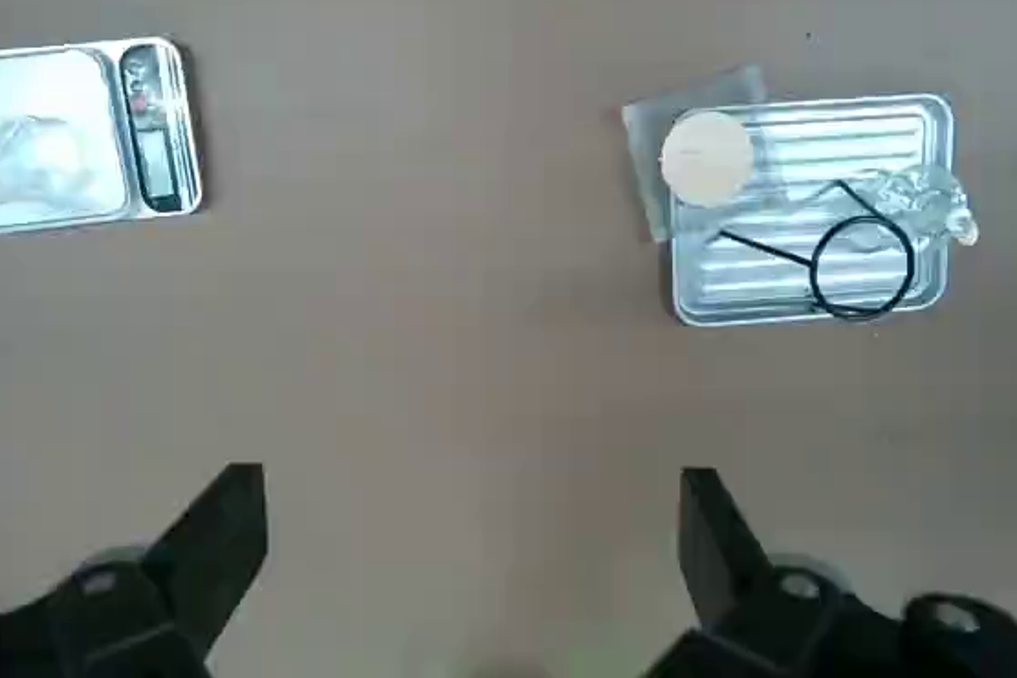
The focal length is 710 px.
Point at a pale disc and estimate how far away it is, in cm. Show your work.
Position in the image: (708, 158)
Edge pixels: (706, 110), (706, 207)
Size in pixels = 207 - 110 = 97 px
True size ≈ 8.5 cm
Distance from the camera = focal length × true size / size in pixels = 710 × 8.5 / 97 = 62.2 cm
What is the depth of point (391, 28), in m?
0.608
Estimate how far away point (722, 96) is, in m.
0.629
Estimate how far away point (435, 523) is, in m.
0.692
